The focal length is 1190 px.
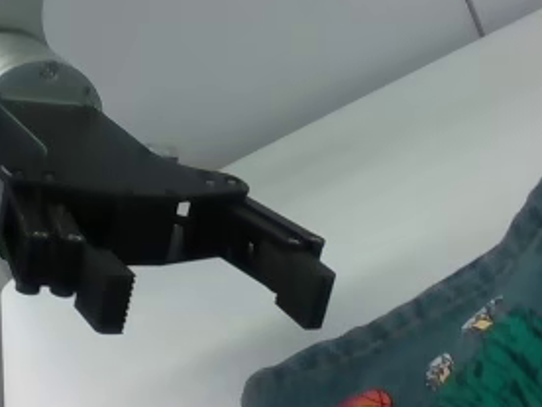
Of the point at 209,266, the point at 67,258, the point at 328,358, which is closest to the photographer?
the point at 67,258

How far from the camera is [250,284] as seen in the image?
65.3 cm

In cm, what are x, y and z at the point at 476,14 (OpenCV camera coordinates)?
(14.7, -13.6, 86.4)

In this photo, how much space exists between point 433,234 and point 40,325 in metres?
0.26

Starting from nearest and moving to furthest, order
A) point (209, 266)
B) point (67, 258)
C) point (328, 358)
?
point (67, 258), point (328, 358), point (209, 266)

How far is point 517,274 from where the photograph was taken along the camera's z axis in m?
0.49

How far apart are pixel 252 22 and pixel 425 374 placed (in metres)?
0.40

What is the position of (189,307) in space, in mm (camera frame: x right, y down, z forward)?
(-45, 57, 659)

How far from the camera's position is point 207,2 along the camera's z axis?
81.7 centimetres

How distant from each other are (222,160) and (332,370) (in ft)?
1.20

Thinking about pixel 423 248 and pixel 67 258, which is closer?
pixel 67 258

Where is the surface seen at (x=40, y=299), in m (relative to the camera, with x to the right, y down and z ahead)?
(-0.149, 0.062, 0.765)

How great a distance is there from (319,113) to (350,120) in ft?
0.16

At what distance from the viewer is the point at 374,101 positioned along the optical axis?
2.755ft

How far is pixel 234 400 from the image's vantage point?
1.794 ft

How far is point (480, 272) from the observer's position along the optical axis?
0.54 m

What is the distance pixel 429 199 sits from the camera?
0.65 meters

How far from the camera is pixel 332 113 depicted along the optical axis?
851mm

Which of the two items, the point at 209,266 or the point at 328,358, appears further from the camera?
the point at 209,266

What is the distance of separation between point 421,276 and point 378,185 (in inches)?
5.09

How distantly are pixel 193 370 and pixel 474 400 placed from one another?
0.18 m

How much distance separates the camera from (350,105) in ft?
2.80
